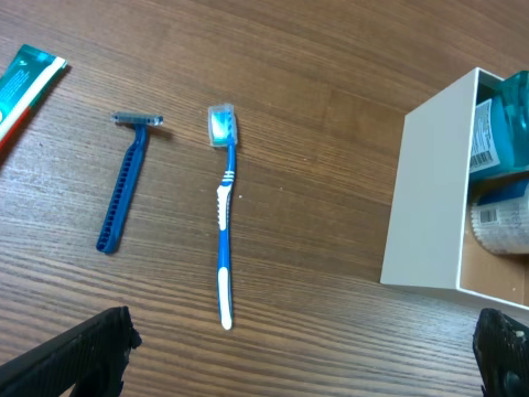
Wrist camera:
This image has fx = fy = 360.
Q: The toothpaste tube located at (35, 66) lands on which side, right or left, if the image is flipped top-to-bottom?
A: Left
Q: If only the toothpaste tube can be moved, which way, right or left, should it go in the camera image to line up with the gripper?
A: Right
